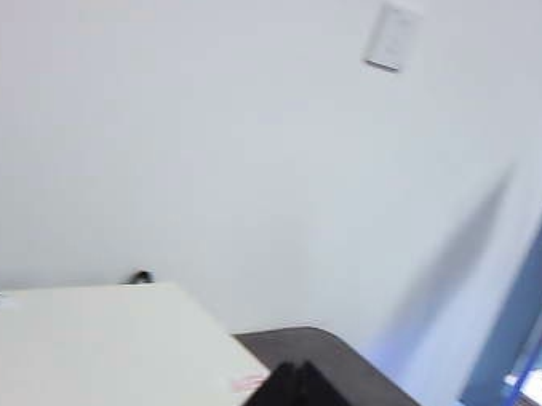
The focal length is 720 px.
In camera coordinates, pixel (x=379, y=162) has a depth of 47 inches.
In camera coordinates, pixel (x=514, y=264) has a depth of 65 inches.
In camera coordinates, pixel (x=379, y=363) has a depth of 58 inches.
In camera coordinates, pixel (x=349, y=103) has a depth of 42 inches.
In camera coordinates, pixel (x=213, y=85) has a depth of 36 inches.
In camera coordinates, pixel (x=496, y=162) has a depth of 56 inches.
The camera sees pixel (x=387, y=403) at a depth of 43 inches.
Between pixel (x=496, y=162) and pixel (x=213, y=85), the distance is 28 inches.
